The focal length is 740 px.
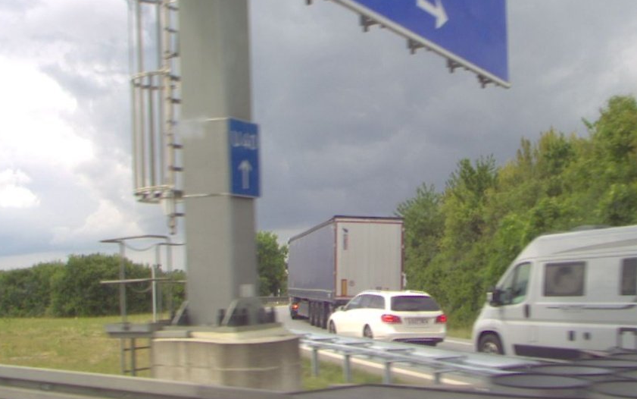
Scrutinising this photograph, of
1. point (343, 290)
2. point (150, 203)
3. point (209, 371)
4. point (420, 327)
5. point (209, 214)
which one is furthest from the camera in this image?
point (343, 290)

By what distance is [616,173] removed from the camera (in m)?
24.5

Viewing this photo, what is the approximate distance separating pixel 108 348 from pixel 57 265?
28.7 meters

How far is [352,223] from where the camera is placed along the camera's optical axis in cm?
2655

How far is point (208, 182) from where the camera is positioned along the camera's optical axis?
30.2 feet

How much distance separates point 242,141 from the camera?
911 centimetres

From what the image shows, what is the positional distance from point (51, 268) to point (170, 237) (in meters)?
40.6

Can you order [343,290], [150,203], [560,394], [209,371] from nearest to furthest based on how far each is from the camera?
[560,394] < [209,371] < [150,203] < [343,290]

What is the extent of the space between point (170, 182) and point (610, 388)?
662 cm

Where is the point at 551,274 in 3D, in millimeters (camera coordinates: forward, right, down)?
(11976, 3840, 1190)

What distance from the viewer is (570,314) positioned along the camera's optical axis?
1146cm

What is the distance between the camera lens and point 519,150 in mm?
41411

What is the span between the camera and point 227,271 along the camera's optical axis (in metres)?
8.98

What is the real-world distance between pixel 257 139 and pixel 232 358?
2607 millimetres

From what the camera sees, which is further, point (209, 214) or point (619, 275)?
point (619, 275)

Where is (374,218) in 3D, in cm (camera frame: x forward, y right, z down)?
(2667, 205, 68)

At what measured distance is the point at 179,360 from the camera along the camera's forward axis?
8.82 m

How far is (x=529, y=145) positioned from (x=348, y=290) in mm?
19465

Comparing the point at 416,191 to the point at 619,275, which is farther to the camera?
the point at 416,191

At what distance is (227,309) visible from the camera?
29.2ft

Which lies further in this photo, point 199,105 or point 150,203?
point 150,203

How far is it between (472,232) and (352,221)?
1378 cm

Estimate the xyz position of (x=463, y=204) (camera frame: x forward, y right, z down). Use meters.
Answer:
(39.89, 7.84, 0.26)
